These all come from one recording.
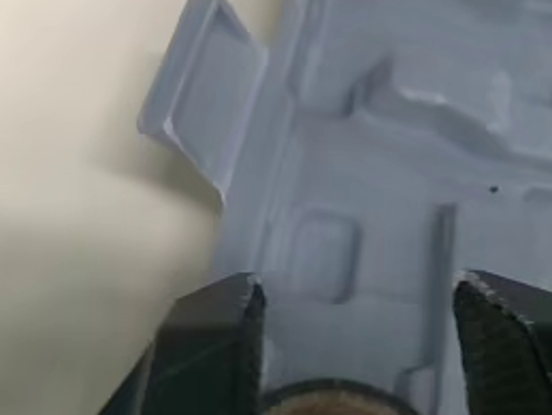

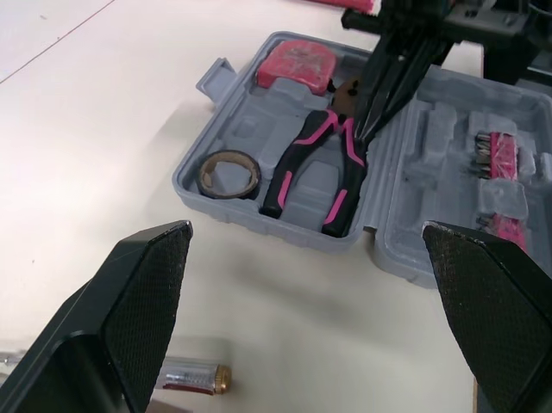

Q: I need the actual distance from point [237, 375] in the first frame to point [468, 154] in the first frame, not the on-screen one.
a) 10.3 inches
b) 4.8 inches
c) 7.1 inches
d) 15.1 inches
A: b)
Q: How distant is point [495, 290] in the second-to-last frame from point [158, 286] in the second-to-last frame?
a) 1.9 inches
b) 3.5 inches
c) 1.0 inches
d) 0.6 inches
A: b)
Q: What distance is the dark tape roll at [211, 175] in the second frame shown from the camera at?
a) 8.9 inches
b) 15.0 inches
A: a)
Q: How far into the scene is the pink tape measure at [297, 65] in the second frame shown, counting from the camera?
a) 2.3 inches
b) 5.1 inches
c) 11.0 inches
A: c)
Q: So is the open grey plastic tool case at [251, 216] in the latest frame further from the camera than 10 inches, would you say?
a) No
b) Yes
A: a)
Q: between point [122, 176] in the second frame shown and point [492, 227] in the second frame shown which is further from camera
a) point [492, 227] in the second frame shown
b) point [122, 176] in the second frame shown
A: b)
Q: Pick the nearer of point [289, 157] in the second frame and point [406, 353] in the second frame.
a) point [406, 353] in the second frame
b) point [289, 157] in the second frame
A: a)
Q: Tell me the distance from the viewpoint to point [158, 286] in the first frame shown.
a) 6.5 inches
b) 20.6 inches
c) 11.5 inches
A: a)
